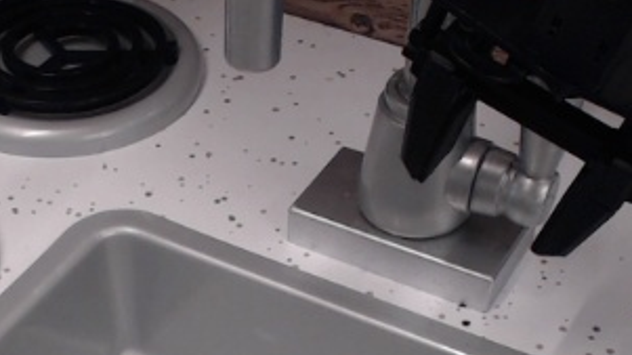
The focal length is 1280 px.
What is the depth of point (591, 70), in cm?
39.2
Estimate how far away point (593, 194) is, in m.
0.417
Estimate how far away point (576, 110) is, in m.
0.419
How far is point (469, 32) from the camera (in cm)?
41.9
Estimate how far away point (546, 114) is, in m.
0.417
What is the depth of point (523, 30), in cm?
40.8
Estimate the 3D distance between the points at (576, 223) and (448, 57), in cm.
7.1
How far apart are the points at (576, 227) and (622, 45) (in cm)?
6.9
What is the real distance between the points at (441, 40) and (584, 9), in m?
0.053
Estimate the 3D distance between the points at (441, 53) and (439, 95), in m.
0.014
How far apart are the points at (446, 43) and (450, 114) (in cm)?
2.5
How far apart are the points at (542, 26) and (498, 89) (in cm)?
3.4
